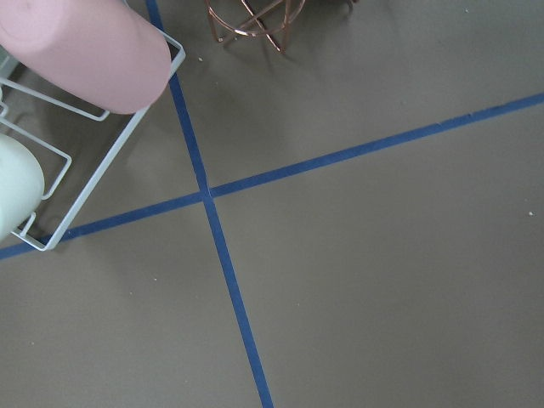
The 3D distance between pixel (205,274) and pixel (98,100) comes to 175 mm.
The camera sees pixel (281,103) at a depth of 376 mm.
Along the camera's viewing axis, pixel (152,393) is 363 mm out.
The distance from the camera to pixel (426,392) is 372 mm.
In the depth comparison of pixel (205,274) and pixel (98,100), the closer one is pixel (98,100).
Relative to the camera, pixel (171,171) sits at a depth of 370 mm.
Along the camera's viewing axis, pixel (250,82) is 375 mm out.
